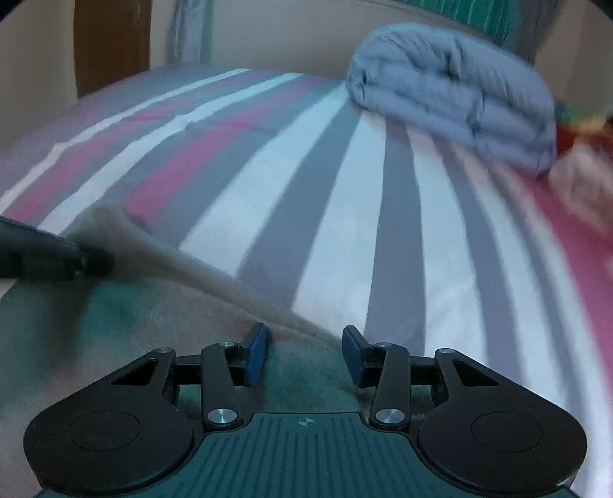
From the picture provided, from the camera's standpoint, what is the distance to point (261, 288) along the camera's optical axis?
173 millimetres

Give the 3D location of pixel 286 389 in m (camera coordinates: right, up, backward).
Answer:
(-0.010, -0.055, -0.119)

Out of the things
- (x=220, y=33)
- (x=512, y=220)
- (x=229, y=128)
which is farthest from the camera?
(x=220, y=33)

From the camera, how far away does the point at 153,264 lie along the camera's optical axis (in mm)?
147

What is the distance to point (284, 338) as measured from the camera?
134 millimetres

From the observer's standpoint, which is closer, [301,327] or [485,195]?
[301,327]

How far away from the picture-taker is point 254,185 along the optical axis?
251 mm

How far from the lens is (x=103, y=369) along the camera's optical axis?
0.345ft

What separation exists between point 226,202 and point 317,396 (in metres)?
0.171

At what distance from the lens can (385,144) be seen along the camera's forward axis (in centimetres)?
37.3

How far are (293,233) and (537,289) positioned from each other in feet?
0.778

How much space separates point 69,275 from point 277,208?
164 millimetres

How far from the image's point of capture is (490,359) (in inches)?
6.23

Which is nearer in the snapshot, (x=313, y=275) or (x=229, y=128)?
(x=313, y=275)

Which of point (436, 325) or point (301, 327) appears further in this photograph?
point (436, 325)

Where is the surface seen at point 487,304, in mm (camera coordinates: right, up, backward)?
(137, -31, -190)

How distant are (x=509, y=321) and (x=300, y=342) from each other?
0.167 m

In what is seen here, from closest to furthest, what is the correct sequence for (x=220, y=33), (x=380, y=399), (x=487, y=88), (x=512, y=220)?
(x=380, y=399) < (x=512, y=220) < (x=487, y=88) < (x=220, y=33)

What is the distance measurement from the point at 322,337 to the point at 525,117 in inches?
27.66

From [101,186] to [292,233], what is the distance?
8.11 inches

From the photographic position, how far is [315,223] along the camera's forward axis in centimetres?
22.4

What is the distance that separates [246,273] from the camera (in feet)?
0.589

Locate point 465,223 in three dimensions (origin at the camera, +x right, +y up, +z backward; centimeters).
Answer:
(16.0, 4.2, -26.3)
